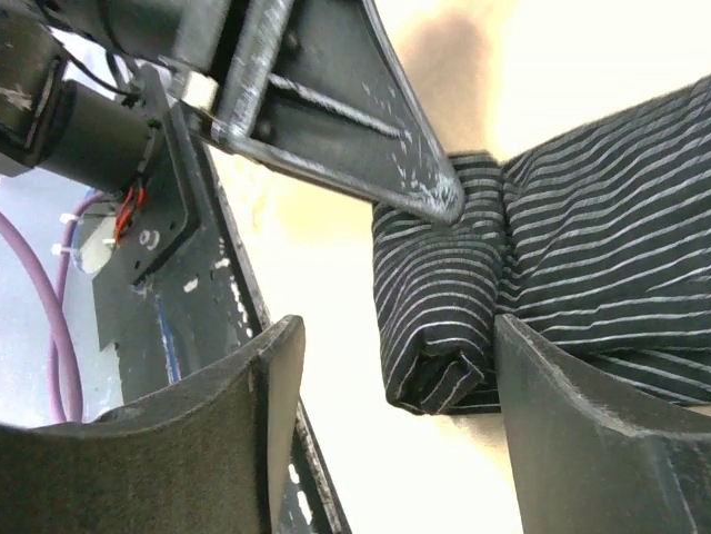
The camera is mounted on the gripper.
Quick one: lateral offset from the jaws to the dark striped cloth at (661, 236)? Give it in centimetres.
Right 8.0 cm
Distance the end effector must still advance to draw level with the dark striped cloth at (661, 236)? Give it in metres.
0.019 m
